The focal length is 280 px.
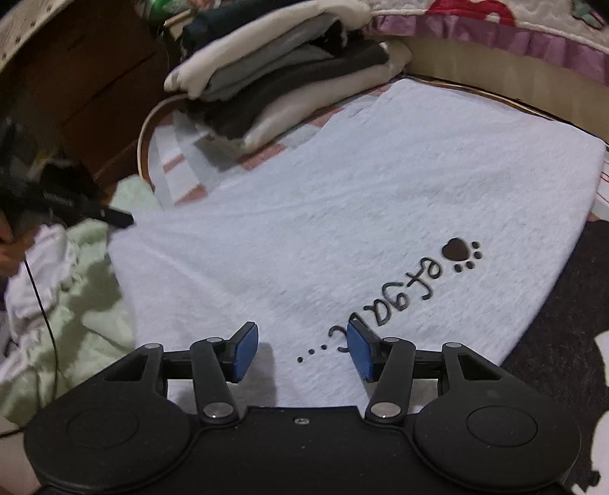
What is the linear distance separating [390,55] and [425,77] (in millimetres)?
82

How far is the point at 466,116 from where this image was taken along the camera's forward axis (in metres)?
0.269

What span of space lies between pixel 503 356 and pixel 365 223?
0.142 metres

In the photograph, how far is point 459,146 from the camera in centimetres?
23.9

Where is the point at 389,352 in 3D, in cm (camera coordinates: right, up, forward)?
(3.2, -3.1, 9.5)

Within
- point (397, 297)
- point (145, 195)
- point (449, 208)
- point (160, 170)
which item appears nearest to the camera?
point (397, 297)

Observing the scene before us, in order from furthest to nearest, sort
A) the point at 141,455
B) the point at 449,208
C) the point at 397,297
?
1. the point at 449,208
2. the point at 397,297
3. the point at 141,455

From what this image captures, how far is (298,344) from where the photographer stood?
6.39 inches

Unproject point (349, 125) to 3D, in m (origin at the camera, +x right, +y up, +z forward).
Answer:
(0.066, 0.189, 0.348)

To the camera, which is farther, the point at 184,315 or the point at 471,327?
the point at 184,315

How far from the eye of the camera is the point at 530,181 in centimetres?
18.3

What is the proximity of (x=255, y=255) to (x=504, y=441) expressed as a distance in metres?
0.198

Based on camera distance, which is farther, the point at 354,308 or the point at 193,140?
the point at 193,140

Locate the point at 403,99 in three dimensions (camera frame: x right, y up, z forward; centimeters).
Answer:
(14.6, 23.4, 33.3)

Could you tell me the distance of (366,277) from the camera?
0.613ft

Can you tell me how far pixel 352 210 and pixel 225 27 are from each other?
329mm

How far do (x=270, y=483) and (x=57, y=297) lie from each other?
0.526m

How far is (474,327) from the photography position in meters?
0.142

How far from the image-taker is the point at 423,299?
16.5 centimetres

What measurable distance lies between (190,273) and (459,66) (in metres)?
0.533

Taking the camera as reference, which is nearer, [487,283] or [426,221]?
[487,283]

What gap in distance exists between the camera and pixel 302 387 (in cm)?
14.0

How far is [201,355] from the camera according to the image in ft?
0.277
